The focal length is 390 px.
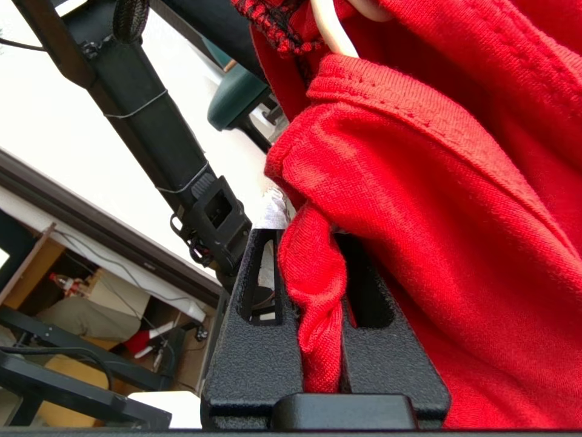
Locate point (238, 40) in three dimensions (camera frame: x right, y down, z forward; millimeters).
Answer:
(-71, -236, 515)

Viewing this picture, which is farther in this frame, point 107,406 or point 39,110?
point 39,110

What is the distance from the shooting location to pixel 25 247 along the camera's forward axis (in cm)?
122.1

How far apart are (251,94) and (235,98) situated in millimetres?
49

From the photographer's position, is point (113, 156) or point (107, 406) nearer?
point (107, 406)

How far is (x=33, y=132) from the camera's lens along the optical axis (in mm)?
1238

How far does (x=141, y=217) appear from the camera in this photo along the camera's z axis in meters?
1.43

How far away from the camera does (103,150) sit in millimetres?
1369

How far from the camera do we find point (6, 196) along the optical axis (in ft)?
4.10

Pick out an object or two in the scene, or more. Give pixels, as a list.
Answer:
- red cloth [319,292]

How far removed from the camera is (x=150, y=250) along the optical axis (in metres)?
1.44

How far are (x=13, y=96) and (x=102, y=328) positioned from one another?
3.325 ft

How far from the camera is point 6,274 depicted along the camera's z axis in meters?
1.14

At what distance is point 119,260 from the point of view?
146.8 cm

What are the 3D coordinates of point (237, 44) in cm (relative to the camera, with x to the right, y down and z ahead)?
(-7.3, -23.2, 51.8)

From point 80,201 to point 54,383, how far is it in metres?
1.22

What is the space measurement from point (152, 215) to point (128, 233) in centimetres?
11.2
